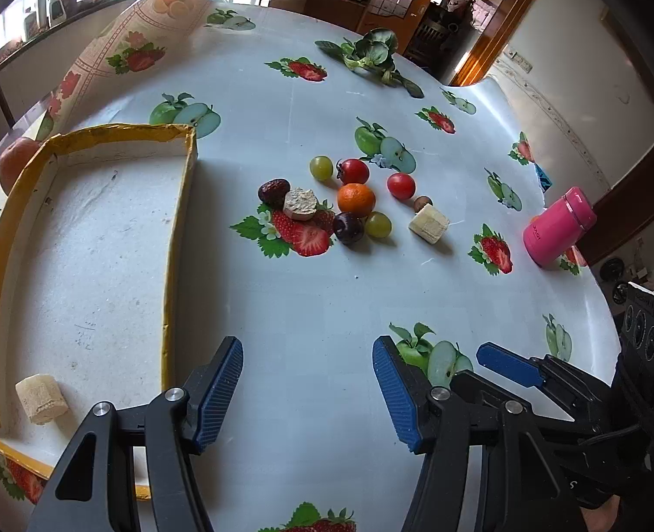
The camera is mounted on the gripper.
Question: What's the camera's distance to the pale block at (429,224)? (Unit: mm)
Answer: Somewhere near 250 mm.

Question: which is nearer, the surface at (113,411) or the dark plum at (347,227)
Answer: Looks like the surface at (113,411).

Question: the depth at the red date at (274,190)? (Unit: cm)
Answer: It's about 22.2 cm away.

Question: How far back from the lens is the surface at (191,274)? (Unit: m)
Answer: That's 0.184 m.

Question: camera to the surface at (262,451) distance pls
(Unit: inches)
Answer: It's 5.6 in away.

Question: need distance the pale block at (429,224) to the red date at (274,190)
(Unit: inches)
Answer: It's about 6.0 in.

